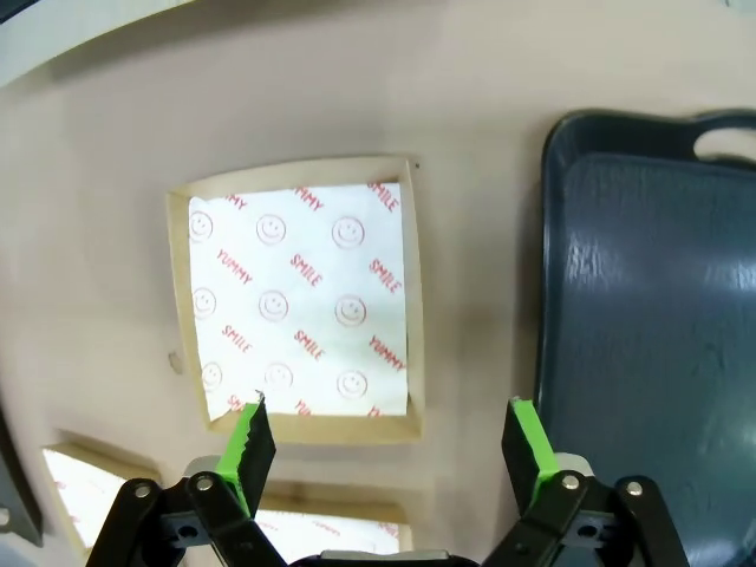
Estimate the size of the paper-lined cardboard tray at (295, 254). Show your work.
Real size ≈ 16.3 cm
Opposite edges: (289, 163), (306, 442)
Apparent size = sqrt((306 - 289)^2 + (442 - 163)^2) = 280 px
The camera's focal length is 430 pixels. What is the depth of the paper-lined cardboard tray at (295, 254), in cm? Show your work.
Depth = focal length * real size / apparent size = 430 * 16.3 / 280 = 25.0 cm
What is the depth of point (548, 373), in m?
0.23
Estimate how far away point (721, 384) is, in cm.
21.7
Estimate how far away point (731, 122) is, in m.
0.16
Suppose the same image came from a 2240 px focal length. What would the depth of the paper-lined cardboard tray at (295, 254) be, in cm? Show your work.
Depth = focal length * real size / apparent size = 2240 * 16.3 / 280 = 130.4 cm
